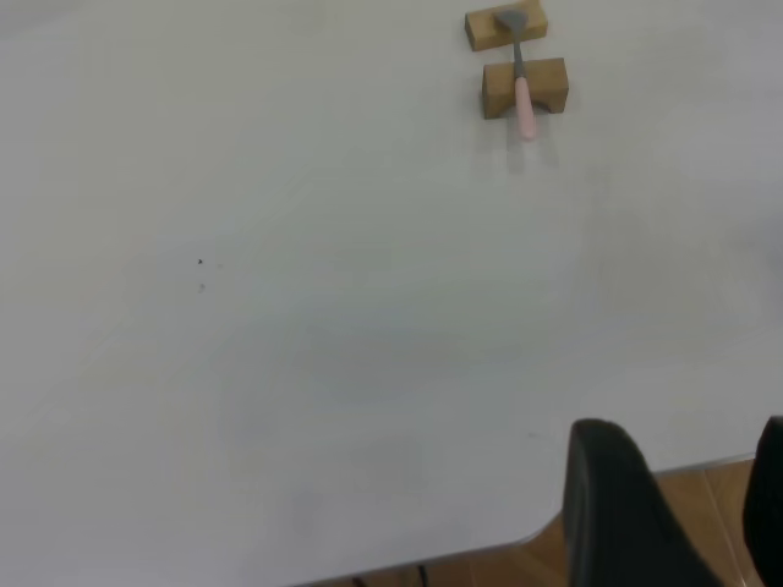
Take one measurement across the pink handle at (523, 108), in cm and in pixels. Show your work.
True size ≈ 4.8 cm
Endpoints: (519, 79), (529, 140)
Size in pixels = √((529 - 519)² + (140 - 79)²) = 62 px
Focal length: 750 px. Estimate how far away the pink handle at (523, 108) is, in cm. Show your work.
Distance = focal length × true size / size in pixels = 750 × 4.8 / 62 = 58.1 cm
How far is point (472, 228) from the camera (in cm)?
54.1
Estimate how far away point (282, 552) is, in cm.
45.0
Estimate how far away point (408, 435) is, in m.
0.48
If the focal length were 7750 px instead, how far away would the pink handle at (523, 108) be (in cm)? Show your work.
Distance = focal length × true size / size in pixels = 7750 × 4.8 / 62 = 600.0 cm
